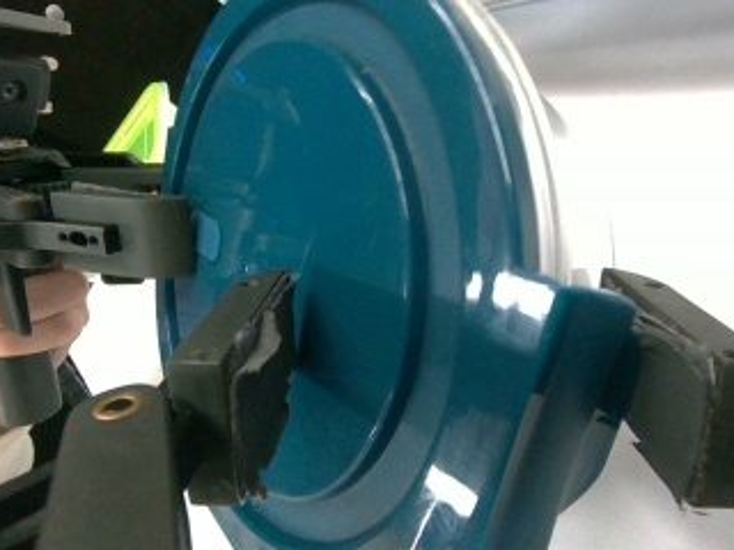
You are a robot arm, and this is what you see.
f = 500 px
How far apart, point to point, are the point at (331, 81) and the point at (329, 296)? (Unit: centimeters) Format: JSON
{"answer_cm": 4.0}
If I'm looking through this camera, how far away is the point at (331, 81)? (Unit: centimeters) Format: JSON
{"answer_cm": 9.2}
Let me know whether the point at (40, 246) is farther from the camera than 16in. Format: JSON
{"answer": false}
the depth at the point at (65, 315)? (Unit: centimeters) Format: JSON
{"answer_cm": 23.9}
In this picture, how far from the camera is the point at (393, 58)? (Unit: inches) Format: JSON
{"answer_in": 3.2}
